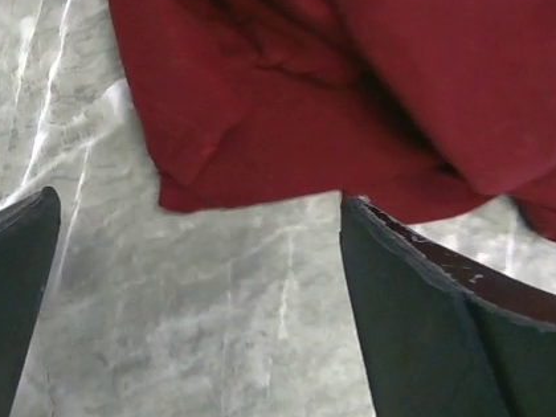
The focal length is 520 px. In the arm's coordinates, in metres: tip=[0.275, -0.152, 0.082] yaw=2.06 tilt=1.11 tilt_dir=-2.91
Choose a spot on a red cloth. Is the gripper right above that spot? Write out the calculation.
Red cloth: at (344, 15)
Spot straight below the gripper: (124, 213)
Error right in the image ~ 0.059 m
Error up in the image ~ 0.073 m
Image right, in the arm's axes = (cos(yaw), sin(yaw)) = (cos(2.06), sin(2.06)) = (-0.470, 0.883)
Image up, in the arm's axes = (-sin(yaw), cos(yaw)) = (-0.883, -0.470)
Move = error right * image right + error up * image up = 0.059 * (-0.470, 0.883) + 0.073 * (-0.883, -0.470) = (-0.092, 0.018) m
Target = tip + move = (0.275, -0.152) + (-0.092, 0.018) = (0.183, -0.134) m
Distance to move = sqrt((-0.092)**2 + 0.018**2) = 0.094 m
Lined up (within 0.02 m)? 0.094 >= 0.02, so no
